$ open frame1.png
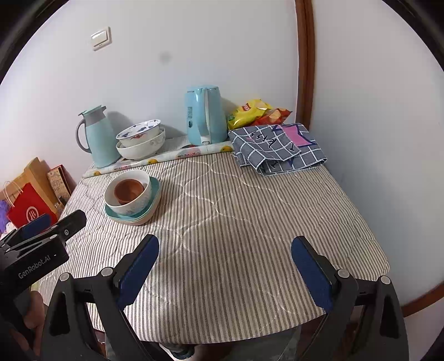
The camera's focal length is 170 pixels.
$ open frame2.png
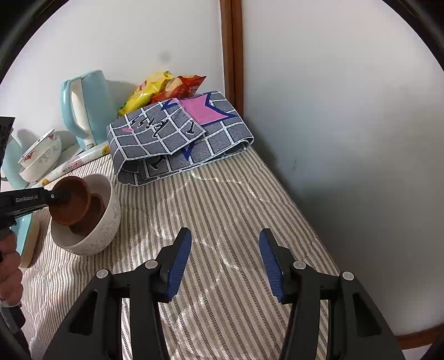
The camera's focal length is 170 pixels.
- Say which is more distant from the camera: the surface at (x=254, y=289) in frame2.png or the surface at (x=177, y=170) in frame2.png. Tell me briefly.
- Probably the surface at (x=177, y=170) in frame2.png.
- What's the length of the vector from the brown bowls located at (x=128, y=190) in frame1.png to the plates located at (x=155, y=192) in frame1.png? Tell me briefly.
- Close to 6.7 cm.
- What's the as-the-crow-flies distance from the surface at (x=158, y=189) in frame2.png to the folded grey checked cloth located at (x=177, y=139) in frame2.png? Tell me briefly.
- About 9.8 cm.
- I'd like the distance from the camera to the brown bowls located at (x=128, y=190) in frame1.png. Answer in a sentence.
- The camera is 35.7 cm from the brown bowls located at (x=128, y=190) in frame1.png.
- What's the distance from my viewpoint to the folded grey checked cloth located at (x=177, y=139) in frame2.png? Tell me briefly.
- Estimated at 29.0 cm.
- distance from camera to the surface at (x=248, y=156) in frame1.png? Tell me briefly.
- 44.0 cm from the camera.
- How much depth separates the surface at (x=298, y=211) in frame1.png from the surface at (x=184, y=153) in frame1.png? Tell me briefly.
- 16.8 cm more distance.
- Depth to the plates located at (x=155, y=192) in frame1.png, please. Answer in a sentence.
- It's about 37.3 cm away.
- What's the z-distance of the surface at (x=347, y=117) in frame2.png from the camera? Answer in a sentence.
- Its depth is about 19.8 cm.
